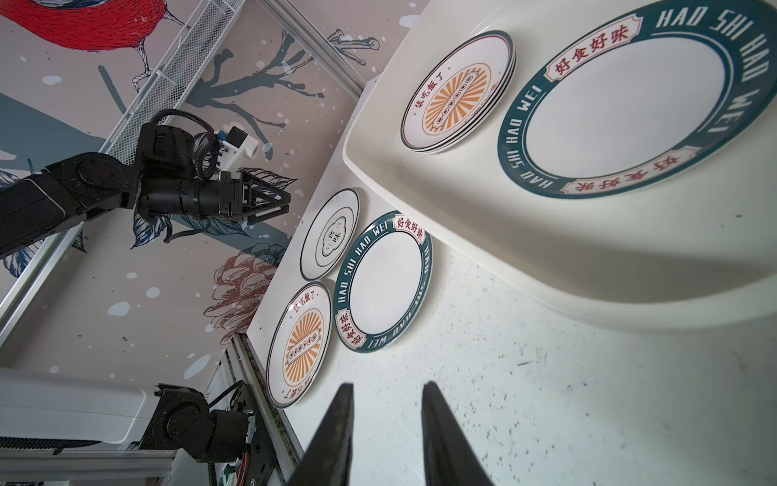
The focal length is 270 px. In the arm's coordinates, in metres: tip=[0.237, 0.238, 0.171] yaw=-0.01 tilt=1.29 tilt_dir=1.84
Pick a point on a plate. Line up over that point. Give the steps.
Plate: at (300, 338)
Going straight down, the gripper lands at: (548, 436)
Error right in the image ≈ -0.333 m
Error up in the image ≈ 0.154 m
Image right, in the arm's axes = (cos(yaw), sin(yaw)) = (cos(-0.01), sin(-0.01)) = (1.000, -0.010)
Image up, in the arm's axes = (-sin(yaw), cos(yaw)) = (0.010, 1.000)
Move = error right * image right + error up * image up = -0.333 * (1.000, -0.010) + 0.154 * (0.010, 1.000) = (-0.331, 0.157) m
New position = tip + move = (0.237, 0.238) + (-0.331, 0.157) = (-0.094, 0.395) m
Distance to move = sqrt((-0.331)^2 + 0.157^2) = 0.366 m
Already lined up (within 0.02 m)? 0.366 >= 0.02, so no
